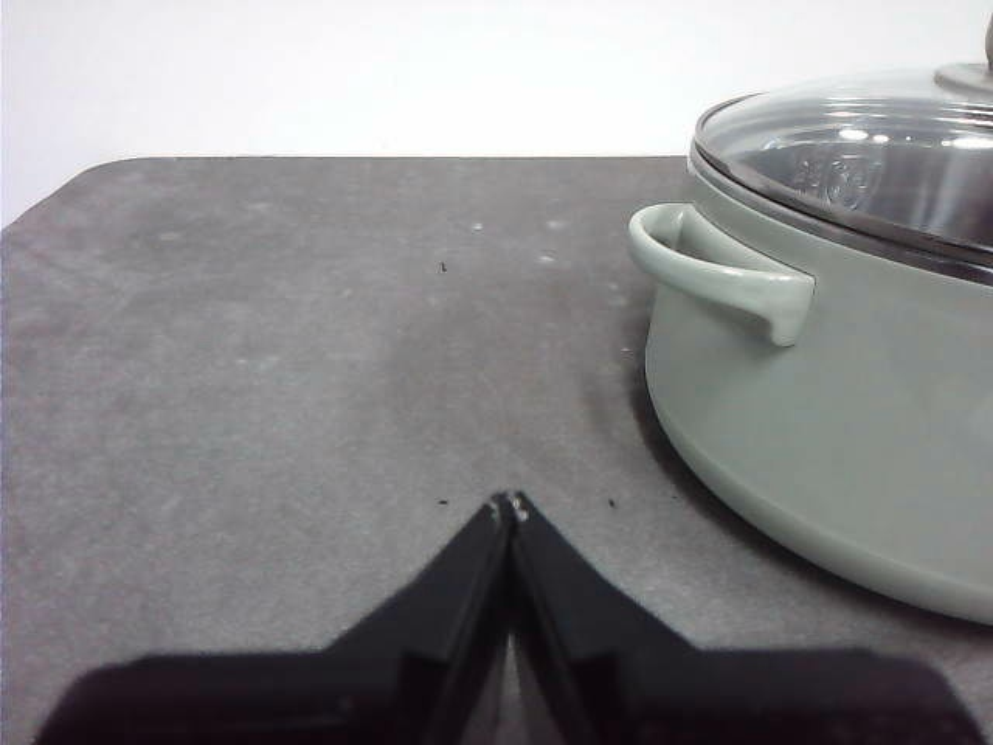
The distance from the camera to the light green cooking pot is 22.5 centimetres.
